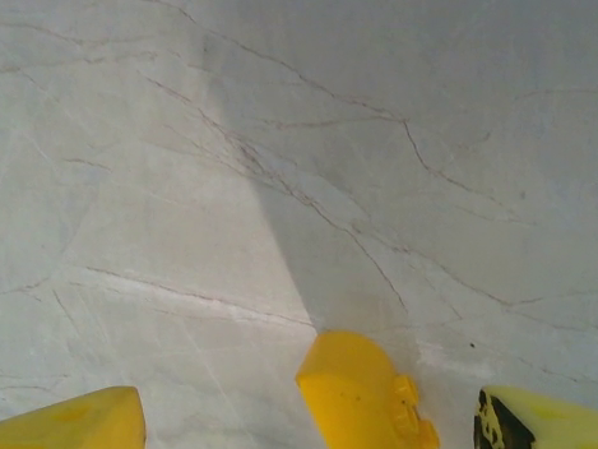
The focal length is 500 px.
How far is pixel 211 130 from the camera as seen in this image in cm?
16.1

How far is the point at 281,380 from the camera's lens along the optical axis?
0.170 metres

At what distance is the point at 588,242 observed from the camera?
0.460 ft

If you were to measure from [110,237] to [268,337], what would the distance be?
0.066m

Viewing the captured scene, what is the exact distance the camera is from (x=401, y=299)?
15.6 centimetres

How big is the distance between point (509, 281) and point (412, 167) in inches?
1.73

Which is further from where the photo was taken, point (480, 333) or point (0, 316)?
point (0, 316)

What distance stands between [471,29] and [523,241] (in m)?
0.062

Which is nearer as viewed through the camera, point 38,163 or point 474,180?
point 474,180

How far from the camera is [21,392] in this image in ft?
0.652

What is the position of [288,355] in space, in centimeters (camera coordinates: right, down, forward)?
(-0.3, 4.4, 16.8)

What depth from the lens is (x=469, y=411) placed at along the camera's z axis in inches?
6.16

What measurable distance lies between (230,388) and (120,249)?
6.2cm

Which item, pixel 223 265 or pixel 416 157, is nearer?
pixel 416 157

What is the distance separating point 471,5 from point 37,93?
14.5 centimetres

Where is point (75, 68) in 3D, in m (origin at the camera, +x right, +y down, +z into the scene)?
(-0.076, -0.053, 0.169)

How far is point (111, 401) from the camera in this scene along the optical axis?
8.3 centimetres

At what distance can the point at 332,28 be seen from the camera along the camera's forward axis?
0.147 metres

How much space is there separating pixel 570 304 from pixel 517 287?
0.015 metres

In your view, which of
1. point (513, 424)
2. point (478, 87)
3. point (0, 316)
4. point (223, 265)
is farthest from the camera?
point (0, 316)

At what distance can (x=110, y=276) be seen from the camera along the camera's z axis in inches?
7.07

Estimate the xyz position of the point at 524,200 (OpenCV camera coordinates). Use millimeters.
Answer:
(64, -7, 142)

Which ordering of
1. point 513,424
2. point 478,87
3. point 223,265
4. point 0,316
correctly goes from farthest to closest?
1. point 0,316
2. point 223,265
3. point 478,87
4. point 513,424
